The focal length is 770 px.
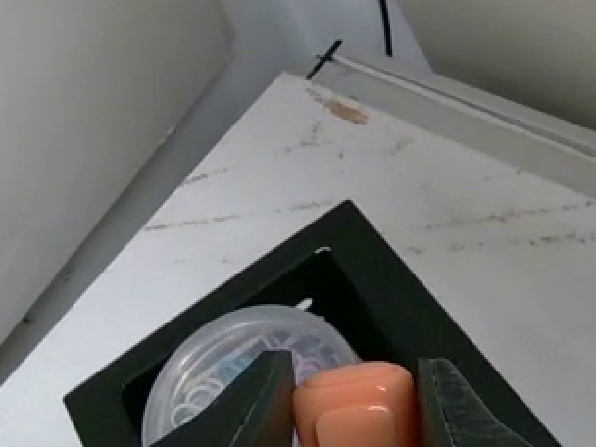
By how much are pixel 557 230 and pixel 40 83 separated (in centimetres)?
29.9

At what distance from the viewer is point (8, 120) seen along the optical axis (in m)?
0.452

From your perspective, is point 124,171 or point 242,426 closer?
point 242,426

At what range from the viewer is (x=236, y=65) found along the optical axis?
0.582 meters

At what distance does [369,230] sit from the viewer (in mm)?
234

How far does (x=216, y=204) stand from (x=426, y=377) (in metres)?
0.322

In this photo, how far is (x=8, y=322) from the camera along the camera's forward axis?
1.625 feet

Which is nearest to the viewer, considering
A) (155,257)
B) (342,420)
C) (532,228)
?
(342,420)

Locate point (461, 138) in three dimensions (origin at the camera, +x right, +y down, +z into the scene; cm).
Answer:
(9.0, -4.7, 41.9)

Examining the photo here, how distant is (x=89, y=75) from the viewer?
48.5cm

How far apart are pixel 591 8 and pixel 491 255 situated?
0.129 metres

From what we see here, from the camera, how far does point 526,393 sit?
31.9cm

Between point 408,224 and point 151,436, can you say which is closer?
point 151,436

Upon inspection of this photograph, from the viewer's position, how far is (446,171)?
1.313 feet

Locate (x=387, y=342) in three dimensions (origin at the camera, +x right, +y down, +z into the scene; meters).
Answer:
(0.025, 0.033, 0.210)

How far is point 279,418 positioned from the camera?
0.382ft

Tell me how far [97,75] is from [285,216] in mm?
160

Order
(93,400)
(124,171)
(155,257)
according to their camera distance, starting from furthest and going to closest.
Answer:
(124,171)
(155,257)
(93,400)

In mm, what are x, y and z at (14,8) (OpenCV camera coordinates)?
(-148, -112, 435)

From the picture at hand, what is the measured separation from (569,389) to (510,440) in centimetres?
24.1

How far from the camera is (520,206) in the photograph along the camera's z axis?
0.374m

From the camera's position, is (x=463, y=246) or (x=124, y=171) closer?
(x=463, y=246)

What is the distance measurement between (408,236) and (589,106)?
13.9 cm
